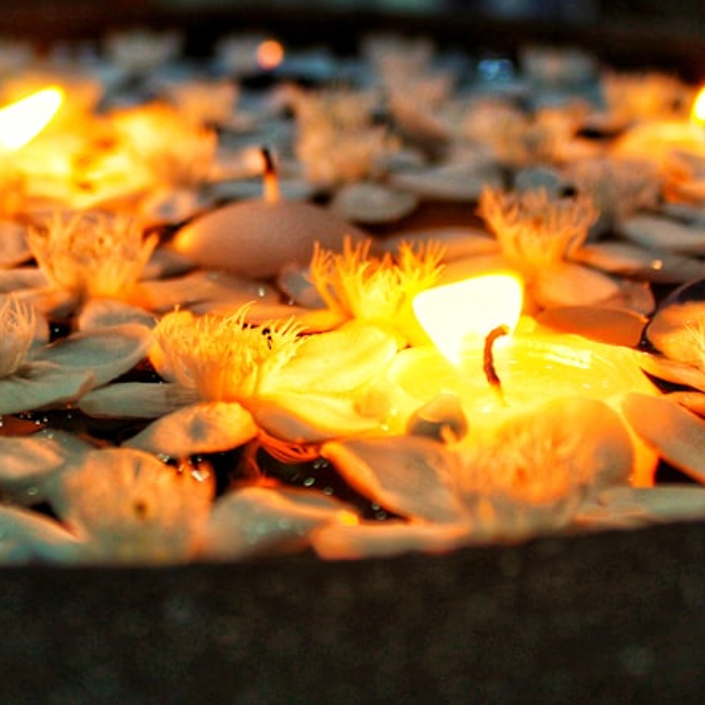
<question>Range to the white flower at (490, 476)?
A) 44 in
B) 26 in
C) 16 in</question>
<answer>C</answer>
